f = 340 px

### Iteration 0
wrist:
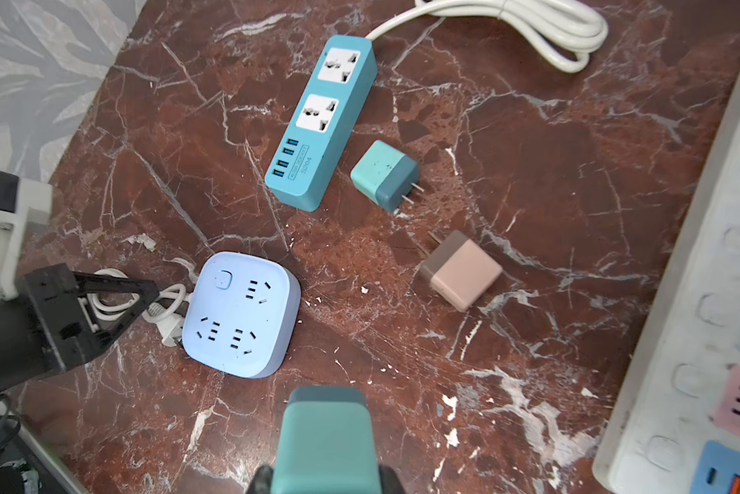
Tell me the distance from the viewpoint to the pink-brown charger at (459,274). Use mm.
256 mm
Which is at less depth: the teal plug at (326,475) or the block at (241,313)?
The teal plug
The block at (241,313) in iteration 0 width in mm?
103 mm

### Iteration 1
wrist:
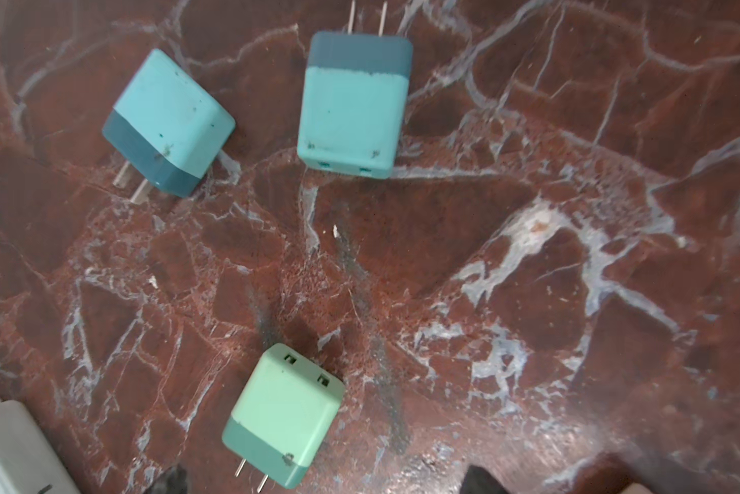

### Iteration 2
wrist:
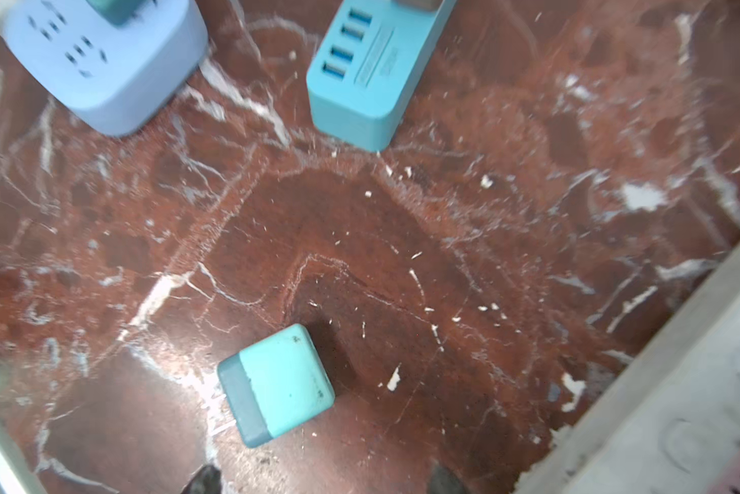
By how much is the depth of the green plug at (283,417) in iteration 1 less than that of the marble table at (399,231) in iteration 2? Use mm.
42 mm
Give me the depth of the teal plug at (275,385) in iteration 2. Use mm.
162 mm
